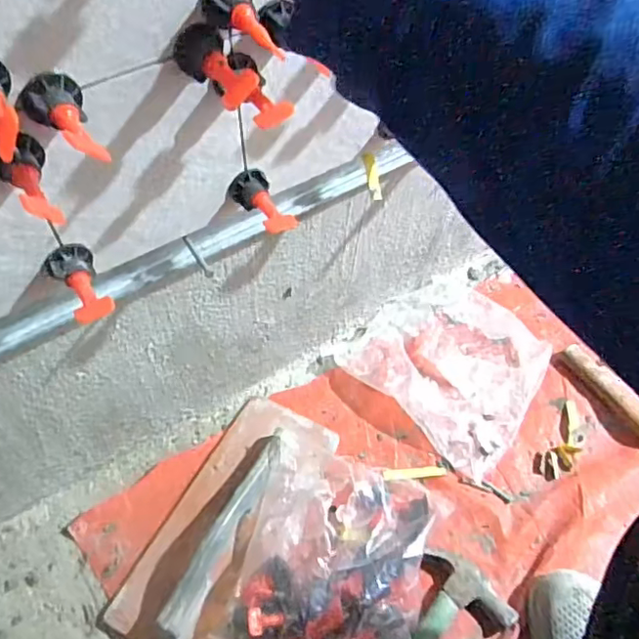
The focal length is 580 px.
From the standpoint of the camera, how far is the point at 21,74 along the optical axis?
0.31 m

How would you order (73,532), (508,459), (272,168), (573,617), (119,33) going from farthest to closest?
(508,459) → (73,532) → (573,617) → (272,168) → (119,33)

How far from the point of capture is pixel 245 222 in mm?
533

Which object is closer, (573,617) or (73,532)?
(573,617)

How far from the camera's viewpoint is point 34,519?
2.307 ft

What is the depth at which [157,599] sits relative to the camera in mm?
668

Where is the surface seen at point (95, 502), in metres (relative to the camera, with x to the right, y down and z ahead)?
(-0.278, 0.227, 0.727)

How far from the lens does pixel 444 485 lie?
2.432 feet

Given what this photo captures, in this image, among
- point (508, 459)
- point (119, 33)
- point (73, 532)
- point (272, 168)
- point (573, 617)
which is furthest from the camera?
point (508, 459)

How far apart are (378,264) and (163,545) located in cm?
43.5

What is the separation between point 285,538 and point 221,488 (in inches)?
4.14

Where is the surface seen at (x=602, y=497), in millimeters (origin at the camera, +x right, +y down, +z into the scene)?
(353, 222, 729)

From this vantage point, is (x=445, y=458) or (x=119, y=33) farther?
(x=445, y=458)

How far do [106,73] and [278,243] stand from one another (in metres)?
0.28

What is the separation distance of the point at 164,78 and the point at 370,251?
40.4 centimetres

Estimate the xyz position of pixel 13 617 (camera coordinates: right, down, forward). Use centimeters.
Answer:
(-34.1, 33.1, 65.6)

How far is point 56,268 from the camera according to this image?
40.6 centimetres

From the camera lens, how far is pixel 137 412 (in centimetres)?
68.3

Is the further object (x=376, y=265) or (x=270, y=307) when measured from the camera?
(x=376, y=265)

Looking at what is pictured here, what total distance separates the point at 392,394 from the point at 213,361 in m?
0.25

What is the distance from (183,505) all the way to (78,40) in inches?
21.97

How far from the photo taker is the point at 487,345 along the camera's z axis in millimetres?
847

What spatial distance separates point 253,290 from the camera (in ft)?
2.09
